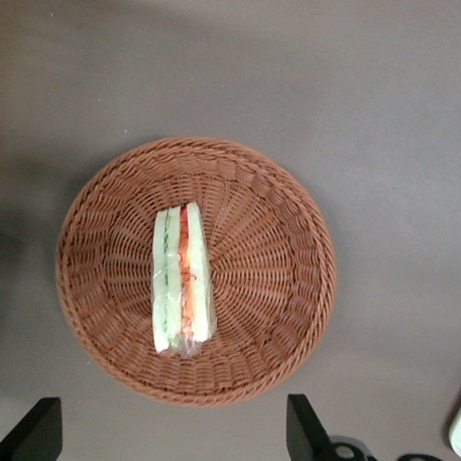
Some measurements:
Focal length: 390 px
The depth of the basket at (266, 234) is 44 cm.
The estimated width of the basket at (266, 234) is 29 cm.
